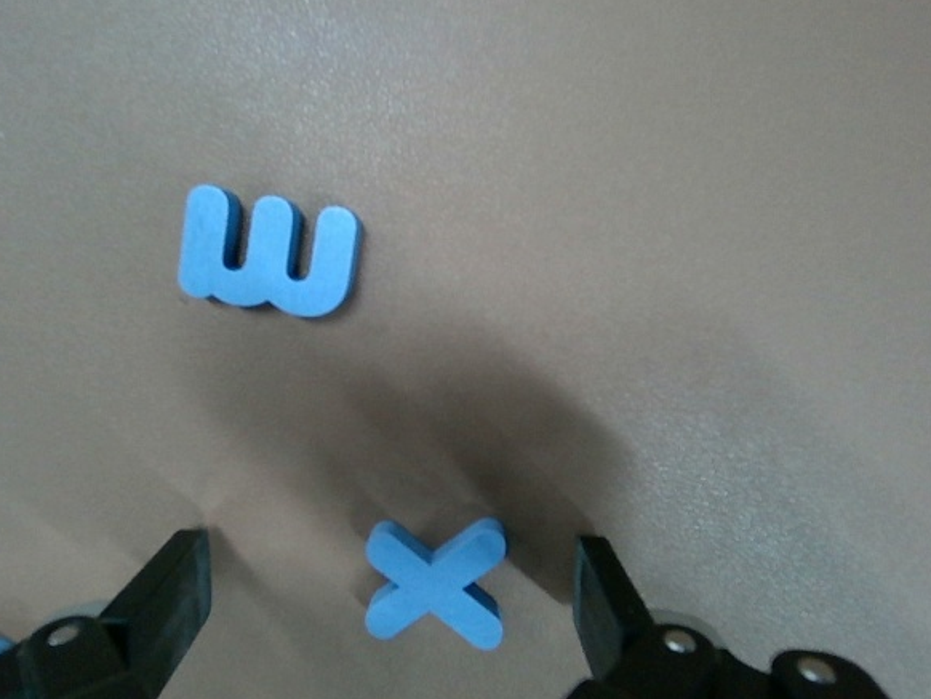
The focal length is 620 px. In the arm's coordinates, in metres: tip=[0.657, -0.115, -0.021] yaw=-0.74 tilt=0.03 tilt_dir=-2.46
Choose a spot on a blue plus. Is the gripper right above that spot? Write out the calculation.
Blue plus: pixel (435, 581)
Going straight down, the gripper lands at: (393, 564)
Offset right in the image ≈ 0.012 m
Offset up in the image ≈ 0.008 m (measured parallel to the ground, though from here the point appears below the landing spot)
Image right, in the arm's axes = (cos(yaw), sin(yaw)) = (cos(-0.74), sin(-0.74)) = (0.738, -0.674)
Image up, in the arm's axes = (-sin(yaw), cos(yaw)) = (0.674, 0.738)
Move = offset right · image right + offset up · image up = 0.012 · (0.738, -0.674) + 0.008 · (0.674, 0.738) = (0.014, -0.002) m
Target = tip + move = (0.657, -0.115) + (0.014, -0.002) = (0.671, -0.117) m
Length of the move = √(0.014² + (-0.002)²) = 0.014 m
Lined up (within 0.02 m)? 0.014 < 0.02, so yes
